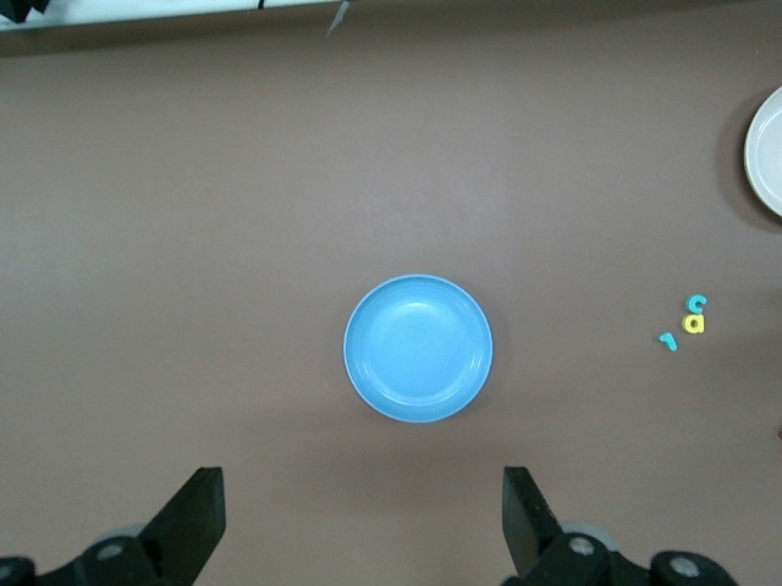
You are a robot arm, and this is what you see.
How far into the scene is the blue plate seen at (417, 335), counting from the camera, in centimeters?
From the lens, the blue plate seen at (417, 335) is about 64.4 centimeters away.
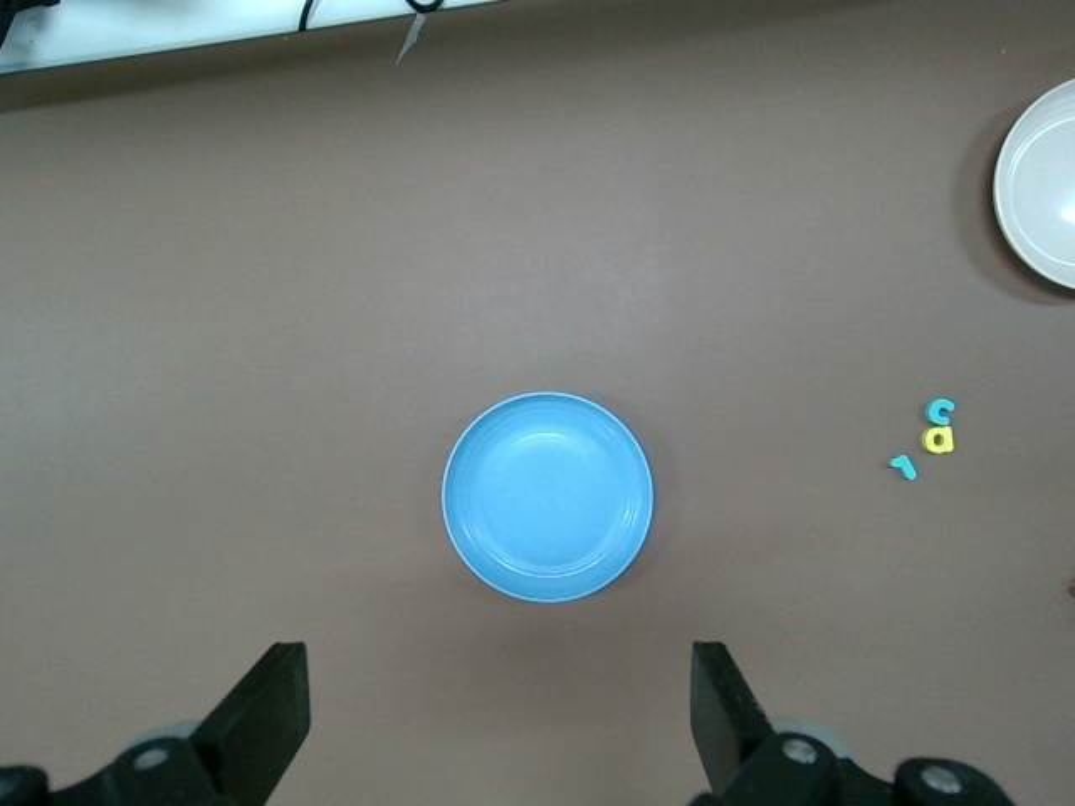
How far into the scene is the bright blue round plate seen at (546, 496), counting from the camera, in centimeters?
From the lens, the bright blue round plate seen at (546, 496) is about 62.4 centimeters away.
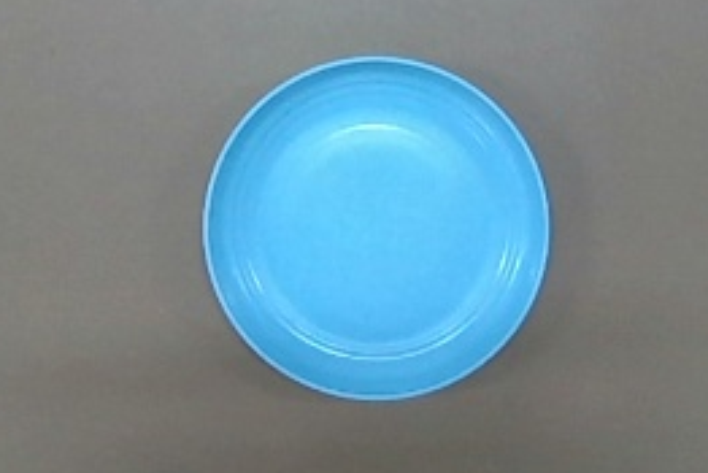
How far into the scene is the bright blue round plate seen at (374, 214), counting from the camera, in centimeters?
From the lens, the bright blue round plate seen at (374, 214) is about 61.4 centimeters away.
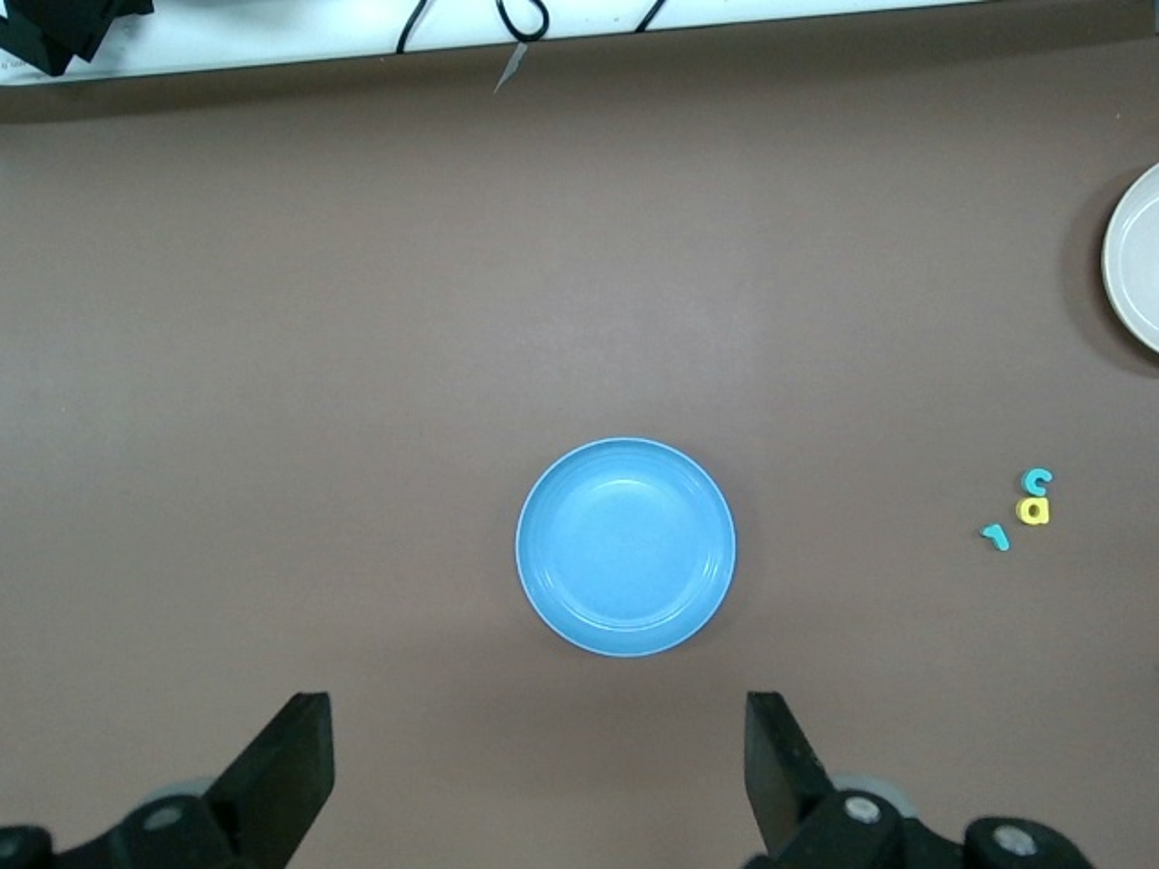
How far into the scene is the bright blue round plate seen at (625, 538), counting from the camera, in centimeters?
From the lens, the bright blue round plate seen at (625, 538) is about 64.6 centimeters away.
